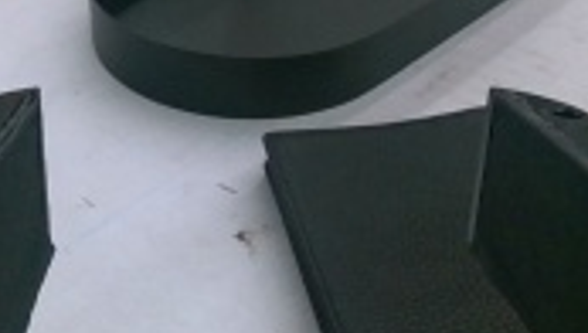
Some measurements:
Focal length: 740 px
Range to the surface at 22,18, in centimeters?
36.0
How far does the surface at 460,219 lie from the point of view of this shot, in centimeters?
24.4
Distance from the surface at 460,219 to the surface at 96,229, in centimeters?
12.1
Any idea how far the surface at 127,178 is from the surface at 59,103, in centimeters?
5.9
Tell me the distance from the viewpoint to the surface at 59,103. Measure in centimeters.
30.7
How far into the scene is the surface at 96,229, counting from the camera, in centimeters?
25.2
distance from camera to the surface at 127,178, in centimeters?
27.4
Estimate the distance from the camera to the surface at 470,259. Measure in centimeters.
23.1
